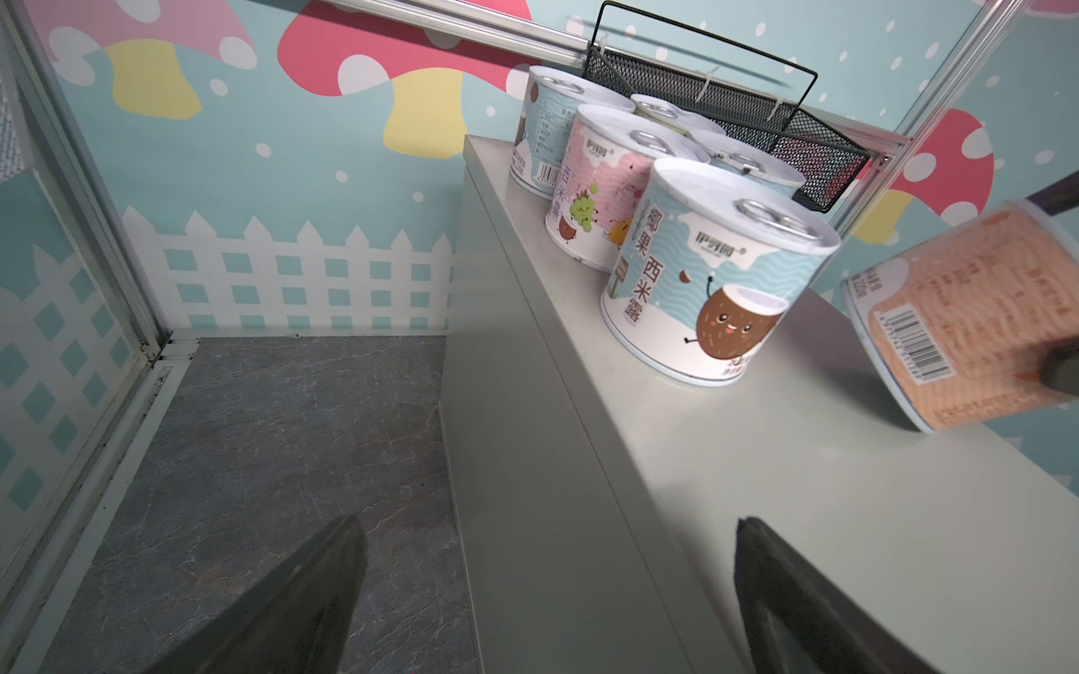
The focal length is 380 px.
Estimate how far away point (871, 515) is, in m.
0.130
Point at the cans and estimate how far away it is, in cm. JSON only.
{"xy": [700, 279], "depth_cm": 13.6}
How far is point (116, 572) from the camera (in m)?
0.332
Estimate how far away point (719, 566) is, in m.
0.103
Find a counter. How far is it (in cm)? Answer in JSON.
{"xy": [818, 526], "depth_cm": 12.1}
